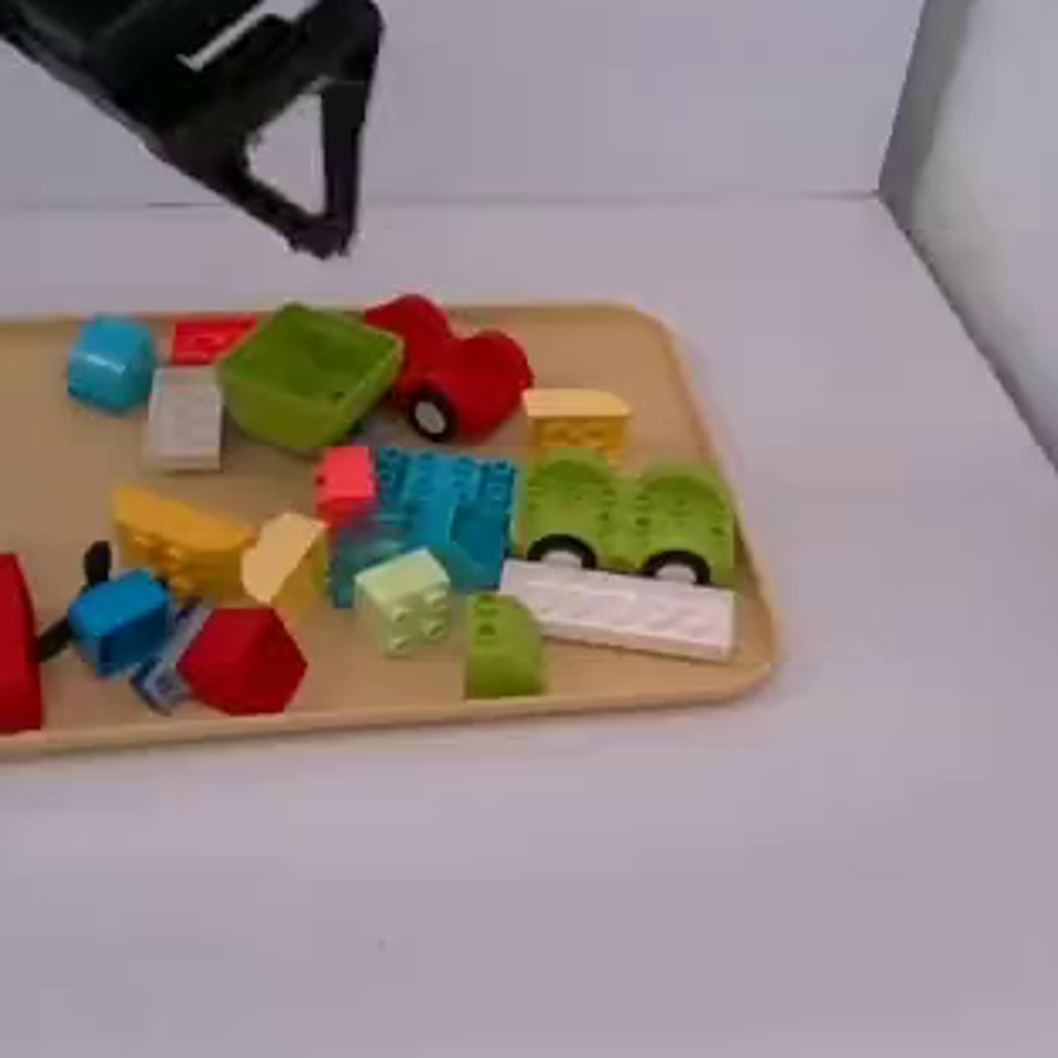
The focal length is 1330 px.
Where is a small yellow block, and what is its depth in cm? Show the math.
Location: (285, 569)
Edge pixels: (241, 564), (326, 564)
Size in pixels = 326 - 241 = 85 px
Actual size ≈ 3.3 cm
Distance from the camera = focal length · actual size / size in pixels = 1330 · 3.3 / 85 = 51.6 cm
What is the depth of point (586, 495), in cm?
57.1
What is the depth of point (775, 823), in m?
0.492
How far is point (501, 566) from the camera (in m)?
0.551
